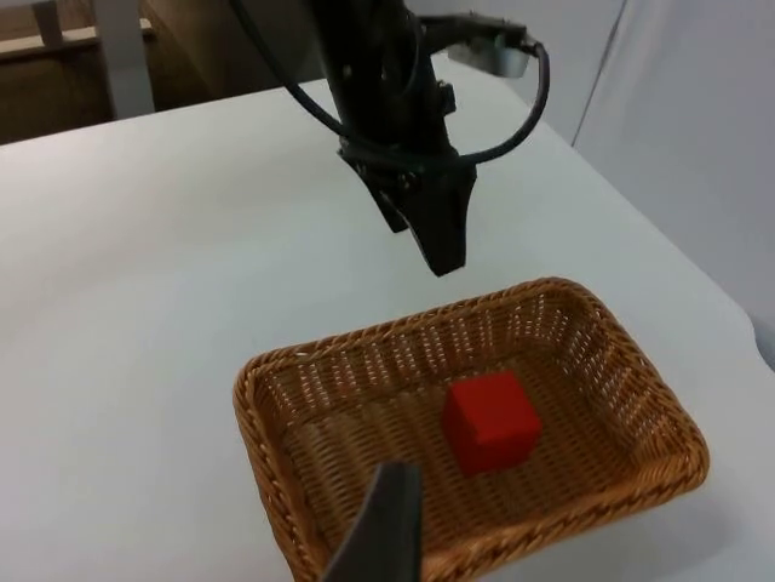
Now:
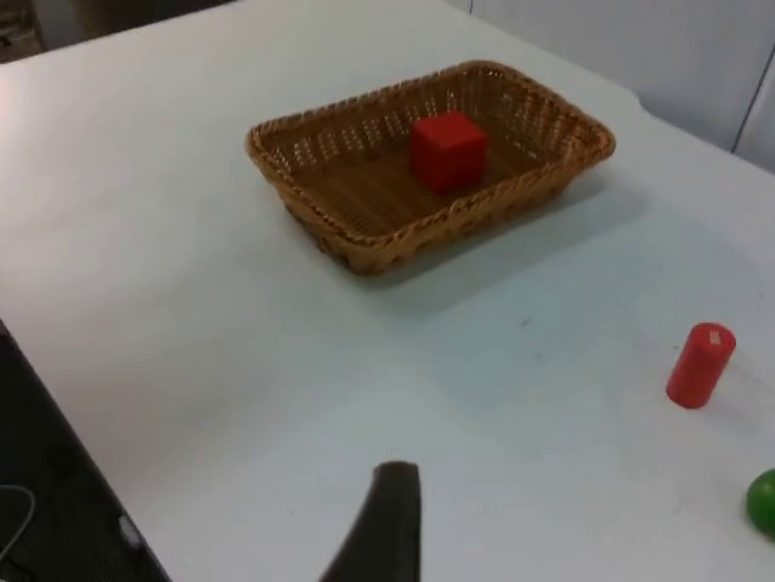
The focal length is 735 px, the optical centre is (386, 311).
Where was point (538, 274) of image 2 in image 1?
out of view
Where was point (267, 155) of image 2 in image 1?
[253, 415]
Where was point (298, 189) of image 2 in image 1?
[278, 486]
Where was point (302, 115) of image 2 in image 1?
[317, 345]
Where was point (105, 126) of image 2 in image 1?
[100, 267]
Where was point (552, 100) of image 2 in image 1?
[640, 370]
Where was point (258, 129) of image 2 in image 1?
[256, 364]
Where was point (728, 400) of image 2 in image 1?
out of view
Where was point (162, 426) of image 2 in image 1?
out of view
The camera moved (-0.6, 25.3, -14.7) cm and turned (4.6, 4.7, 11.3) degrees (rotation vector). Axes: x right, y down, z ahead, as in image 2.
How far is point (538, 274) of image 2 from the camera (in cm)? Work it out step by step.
Match in image 1: out of view, so can't triangulate
Depth ≈ 61.8 cm
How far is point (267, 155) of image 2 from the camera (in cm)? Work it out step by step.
Match in image 1: (253, 415)
Lens distortion: small
With the camera's turn undone = (253, 415) rotated by (-4.6, -4.7, -11.3) degrees = (217, 509)
Disparity in y = 509 − 155 = 354 px
Pixels from centre = 509 − 311 = 198 px
Depth = (focal length × move down − pixels from centre × move ahead) ÷ disparity = (735 × 25.3 − 198 × (-14.7)) ÷ 354 = (18595.5 − (-2910.6)) ÷ 354 = 21506.1 ÷ 354 = 60.8 cm
